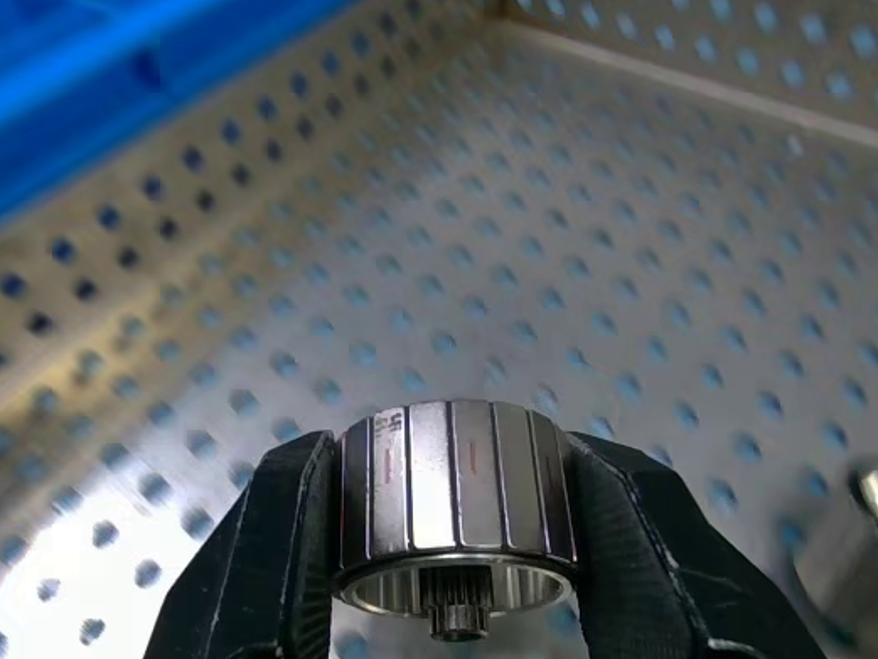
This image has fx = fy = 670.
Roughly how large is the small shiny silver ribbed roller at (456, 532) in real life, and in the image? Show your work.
True size ~ 3.1 cm
Opposite edges: (456, 401), (456, 639)
Size in pixels = 639 - 401 = 238 px
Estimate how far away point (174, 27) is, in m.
0.176
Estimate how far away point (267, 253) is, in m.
0.200
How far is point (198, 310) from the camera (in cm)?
18.8
